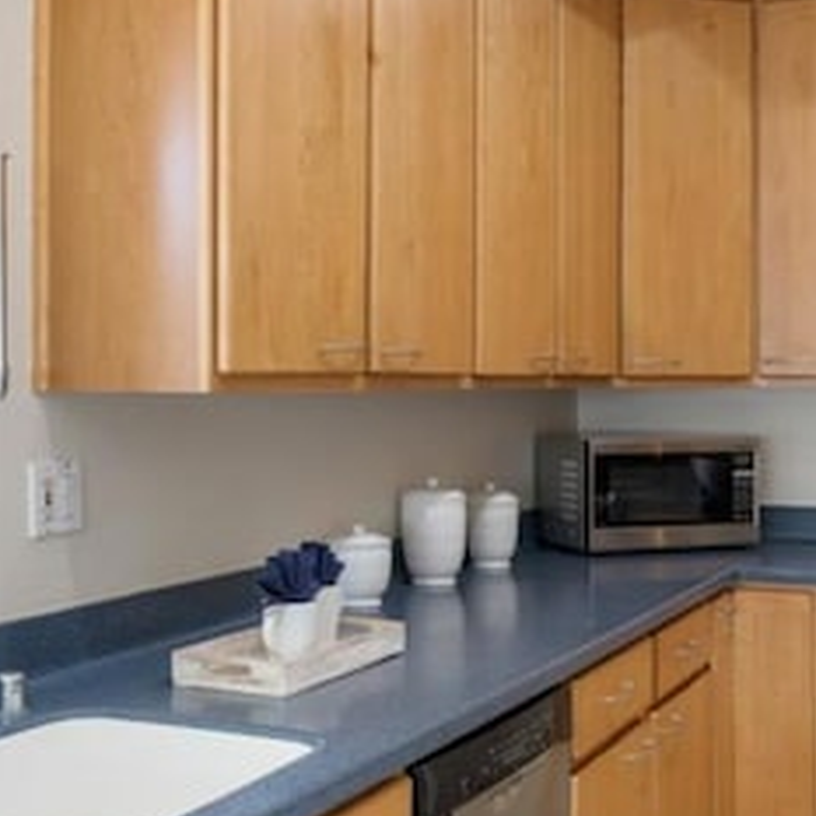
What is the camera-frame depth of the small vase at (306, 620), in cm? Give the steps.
Edges: (260, 624), (339, 624)
Physical size across the line of sight: about 11.7 cm
Apparent size = 339 - 260 = 79 px
Focal length: about 1400 px
Distance = focal length * physical size / apparent size = 1400 * 11.7 / 79 = 207.3 cm
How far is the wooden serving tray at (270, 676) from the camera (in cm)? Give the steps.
Edges: (171, 679), (407, 640)
Physical size across the line of sight: about 35.3 cm
Apparent size = sqrt((407 - 171)^2 + (679 - 640)^2) = 239 px
Distance = focal length * physical size / apparent size = 1400 * 35.3 / 239 = 206.8 cm
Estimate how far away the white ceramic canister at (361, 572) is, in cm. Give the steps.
Edges: (361, 524), (361, 610)
Physical size across the line of sight: about 17.2 cm
Apparent size = 610 - 524 = 86 px
Distance = focal length * physical size / apparent size = 1400 * 17.2 / 86 = 280.0 cm
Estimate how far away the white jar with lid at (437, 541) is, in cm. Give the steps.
Edges: (432, 479), (432, 588)
Physical size across the line of sight: about 24.0 cm
Apparent size = 588 - 479 = 109 px
Distance = focal length * physical size / apparent size = 1400 * 24.0 / 109 = 308.3 cm
